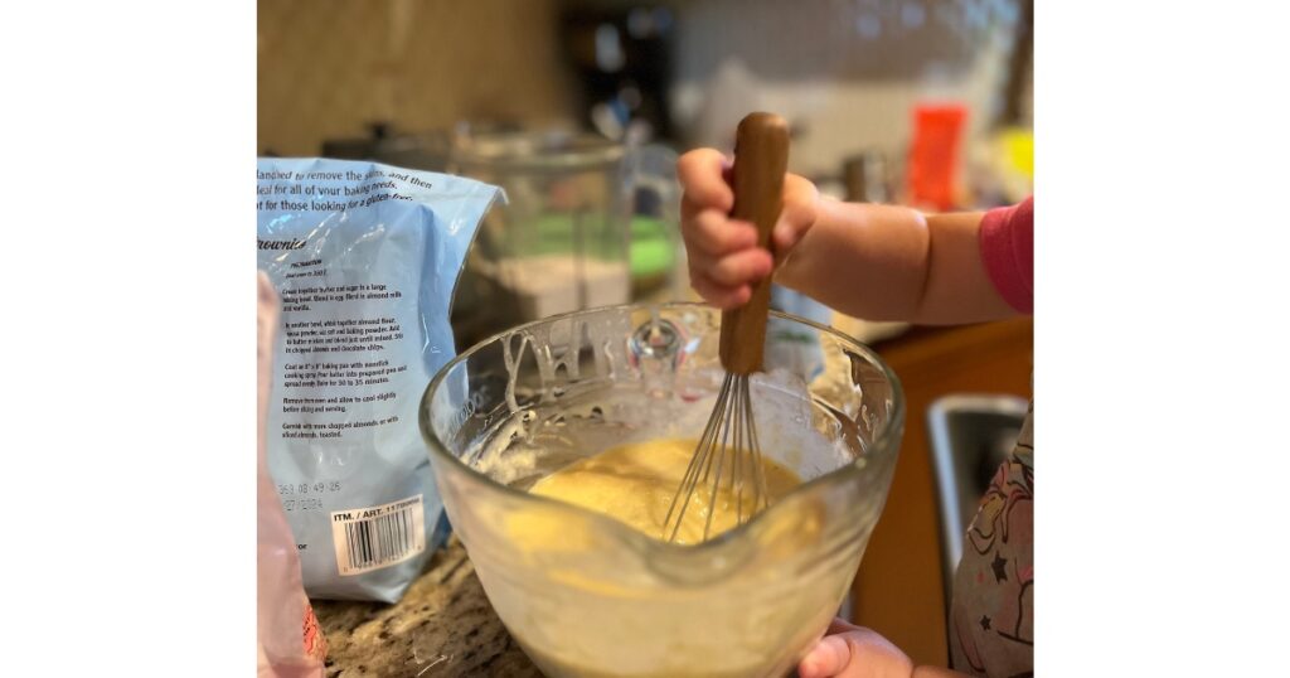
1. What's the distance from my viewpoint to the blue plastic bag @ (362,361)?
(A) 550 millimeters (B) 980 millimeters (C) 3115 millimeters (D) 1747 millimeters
A
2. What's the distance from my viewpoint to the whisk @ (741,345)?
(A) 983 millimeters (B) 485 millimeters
B
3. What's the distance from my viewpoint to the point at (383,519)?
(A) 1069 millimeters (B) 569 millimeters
B
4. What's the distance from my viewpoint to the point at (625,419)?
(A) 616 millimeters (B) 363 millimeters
A
